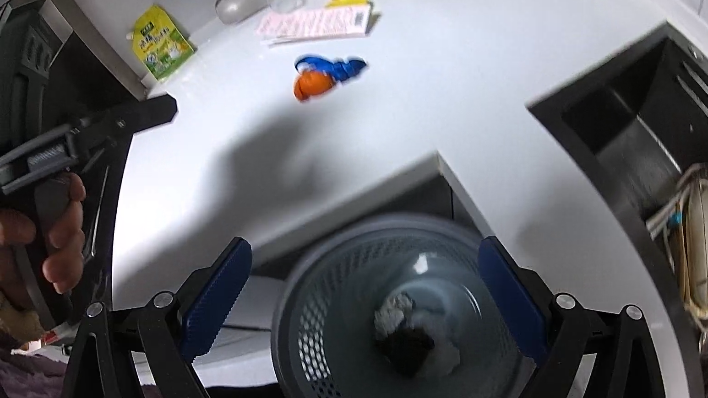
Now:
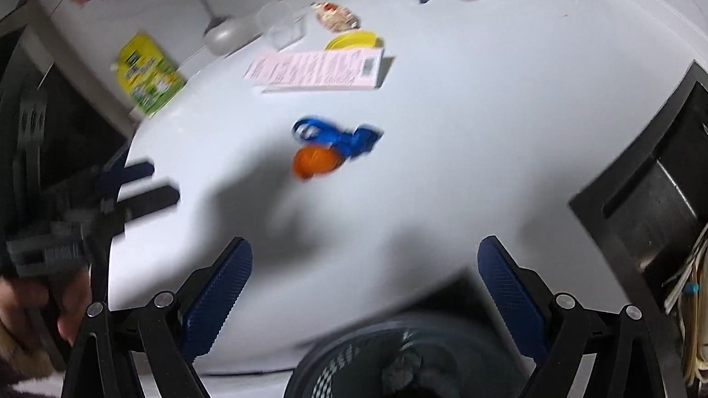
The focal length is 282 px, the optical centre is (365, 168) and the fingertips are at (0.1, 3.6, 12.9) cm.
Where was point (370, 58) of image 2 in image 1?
[360, 12]
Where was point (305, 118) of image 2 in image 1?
[305, 57]
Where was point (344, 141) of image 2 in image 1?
[336, 67]
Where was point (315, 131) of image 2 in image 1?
[313, 67]
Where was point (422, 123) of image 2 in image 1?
[403, 57]
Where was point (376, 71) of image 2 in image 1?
[365, 21]
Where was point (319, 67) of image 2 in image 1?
[317, 22]
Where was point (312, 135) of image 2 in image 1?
[311, 68]
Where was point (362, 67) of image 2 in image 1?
[353, 19]
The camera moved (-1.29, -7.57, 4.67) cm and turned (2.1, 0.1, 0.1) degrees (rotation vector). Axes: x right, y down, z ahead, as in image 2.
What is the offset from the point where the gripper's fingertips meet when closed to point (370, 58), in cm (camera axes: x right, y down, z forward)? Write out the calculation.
Match in image 1: (360, 12)
Lens distortion: too large to triangulate
Depth: about 31.3 cm
Right of the camera: about 0.6 cm
Down from the camera: about -12.8 cm
Offset = (right, down, depth) - fingertips = (0.6, -12.8, 31.3) - (0.1, 3.6, 12.9) = (0.5, -16.4, 18.4) cm
If I closed now, would that point be between the fingertips? no
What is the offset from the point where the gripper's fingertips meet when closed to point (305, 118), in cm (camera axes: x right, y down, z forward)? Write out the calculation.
Match in image 1: (305, 57)
Lens distortion: too large to triangulate
Depth: about 28.9 cm
Right of the camera: about -6.3 cm
Down from the camera: about -5.2 cm
Offset = (right, down, depth) - fingertips = (-6.3, -5.2, 28.9) - (0.1, 3.6, 12.9) = (-6.4, -8.8, 16.0) cm
If I closed now, would that point be between the fingertips? no
